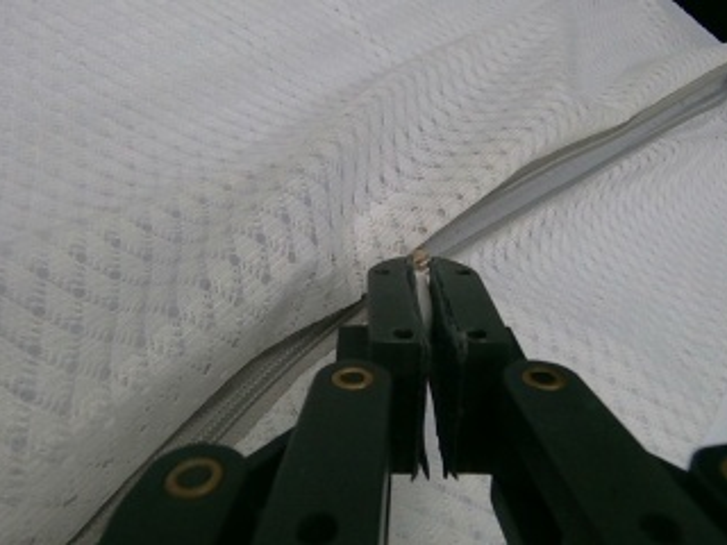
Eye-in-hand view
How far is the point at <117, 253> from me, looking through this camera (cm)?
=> It's about 10.6 cm away.
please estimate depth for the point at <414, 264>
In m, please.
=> It's about 0.114 m away.
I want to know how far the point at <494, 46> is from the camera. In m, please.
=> 0.219 m.
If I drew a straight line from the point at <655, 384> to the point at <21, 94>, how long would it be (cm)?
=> 21.9 cm or so.
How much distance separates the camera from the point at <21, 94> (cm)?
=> It's about 14.1 cm away.
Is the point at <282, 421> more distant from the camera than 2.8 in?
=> Yes
